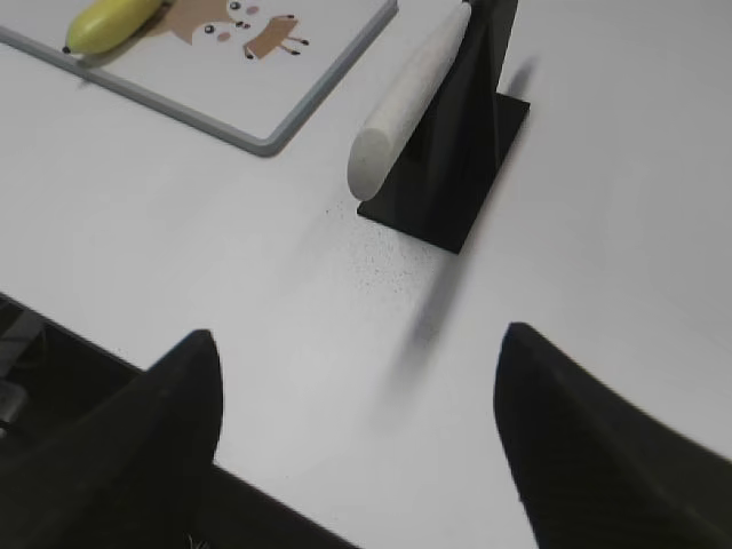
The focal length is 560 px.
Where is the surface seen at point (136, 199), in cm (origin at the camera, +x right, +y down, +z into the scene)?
(-16.8, -3.9, 41.1)

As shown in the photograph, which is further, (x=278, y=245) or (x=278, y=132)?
(x=278, y=132)

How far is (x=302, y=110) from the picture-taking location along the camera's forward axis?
0.449 meters

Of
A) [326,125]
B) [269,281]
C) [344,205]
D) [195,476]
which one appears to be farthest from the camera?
[326,125]

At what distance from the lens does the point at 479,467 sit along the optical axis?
1.024 feet

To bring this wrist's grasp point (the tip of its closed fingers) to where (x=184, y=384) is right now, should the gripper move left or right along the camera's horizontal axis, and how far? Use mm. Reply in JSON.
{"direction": "left", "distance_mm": 30}

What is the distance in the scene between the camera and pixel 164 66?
478 millimetres

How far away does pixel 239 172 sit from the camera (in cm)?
42.5

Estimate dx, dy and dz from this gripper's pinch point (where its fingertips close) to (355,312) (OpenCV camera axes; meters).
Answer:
(-0.007, 0.013, 0.242)

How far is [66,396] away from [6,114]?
791mm

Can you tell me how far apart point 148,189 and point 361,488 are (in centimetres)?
26.1

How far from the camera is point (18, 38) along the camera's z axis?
50.1cm

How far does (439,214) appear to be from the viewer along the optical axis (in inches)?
15.65

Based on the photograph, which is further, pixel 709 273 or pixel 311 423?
pixel 709 273

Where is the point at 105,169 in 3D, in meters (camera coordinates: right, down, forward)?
(-0.197, -0.063, 0.426)

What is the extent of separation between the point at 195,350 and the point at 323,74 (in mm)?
403

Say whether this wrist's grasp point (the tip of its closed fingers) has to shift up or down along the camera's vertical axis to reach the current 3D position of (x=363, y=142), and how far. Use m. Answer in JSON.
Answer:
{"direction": "up", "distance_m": 0.073}

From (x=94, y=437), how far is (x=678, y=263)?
39.1 cm

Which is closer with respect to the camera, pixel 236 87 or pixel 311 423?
pixel 311 423

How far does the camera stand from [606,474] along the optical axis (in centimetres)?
7.4

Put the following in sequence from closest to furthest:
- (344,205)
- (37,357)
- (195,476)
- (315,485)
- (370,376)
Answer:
(195,476), (315,485), (370,376), (344,205), (37,357)

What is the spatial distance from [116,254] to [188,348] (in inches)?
12.36

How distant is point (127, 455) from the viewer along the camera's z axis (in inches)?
2.98

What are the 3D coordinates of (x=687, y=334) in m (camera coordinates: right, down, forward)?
(0.200, 0.051, 0.354)

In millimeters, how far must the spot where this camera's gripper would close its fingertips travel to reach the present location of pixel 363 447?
214

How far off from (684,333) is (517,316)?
0.103 m

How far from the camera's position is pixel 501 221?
0.400 meters
